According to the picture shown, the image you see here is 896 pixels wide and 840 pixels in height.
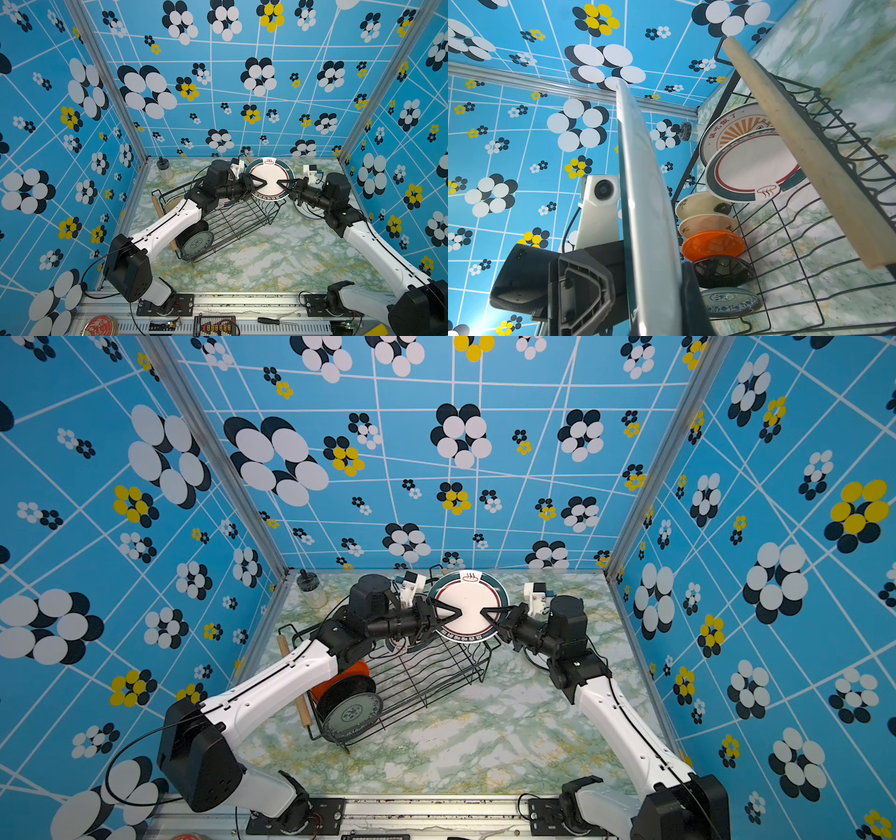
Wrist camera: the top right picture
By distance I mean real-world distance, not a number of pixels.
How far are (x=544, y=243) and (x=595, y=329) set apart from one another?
67.5cm

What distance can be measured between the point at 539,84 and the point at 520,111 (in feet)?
0.389

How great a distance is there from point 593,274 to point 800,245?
0.346 meters

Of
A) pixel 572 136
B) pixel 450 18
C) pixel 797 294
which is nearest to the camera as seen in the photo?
pixel 797 294

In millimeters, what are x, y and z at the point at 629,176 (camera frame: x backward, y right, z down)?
(-81, -18, 3)

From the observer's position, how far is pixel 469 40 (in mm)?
562

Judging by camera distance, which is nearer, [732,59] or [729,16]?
[732,59]

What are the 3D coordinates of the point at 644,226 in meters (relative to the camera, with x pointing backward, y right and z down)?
(-0.073, -0.010, 0.020)

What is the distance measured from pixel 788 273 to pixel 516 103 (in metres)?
0.957

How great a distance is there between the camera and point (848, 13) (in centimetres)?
30.3

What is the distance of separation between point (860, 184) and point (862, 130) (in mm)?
226

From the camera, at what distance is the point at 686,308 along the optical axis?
0.069 m

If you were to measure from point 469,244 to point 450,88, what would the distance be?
0.508m

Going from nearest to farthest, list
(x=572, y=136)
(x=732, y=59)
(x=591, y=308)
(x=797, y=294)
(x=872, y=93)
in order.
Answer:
(x=591, y=308), (x=732, y=59), (x=872, y=93), (x=797, y=294), (x=572, y=136)

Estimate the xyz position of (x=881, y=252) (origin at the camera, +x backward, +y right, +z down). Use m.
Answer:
(-0.098, 0.101, 0.038)

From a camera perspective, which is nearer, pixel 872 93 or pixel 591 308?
pixel 591 308

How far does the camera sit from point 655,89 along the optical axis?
2.516 ft

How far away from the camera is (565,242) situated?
0.702 metres

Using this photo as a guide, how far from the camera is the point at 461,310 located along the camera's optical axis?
1.983 feet

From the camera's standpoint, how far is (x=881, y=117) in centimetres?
25.7

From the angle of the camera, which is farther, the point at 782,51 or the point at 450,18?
the point at 450,18

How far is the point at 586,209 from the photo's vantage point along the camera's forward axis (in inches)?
8.30

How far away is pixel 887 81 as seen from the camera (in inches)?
9.95
